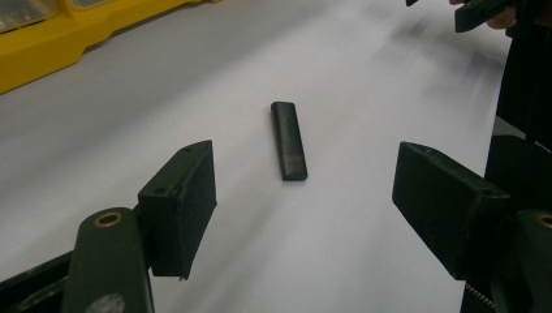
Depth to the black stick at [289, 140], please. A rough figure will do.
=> Roughly 0.19 metres
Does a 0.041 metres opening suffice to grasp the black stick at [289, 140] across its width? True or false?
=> True
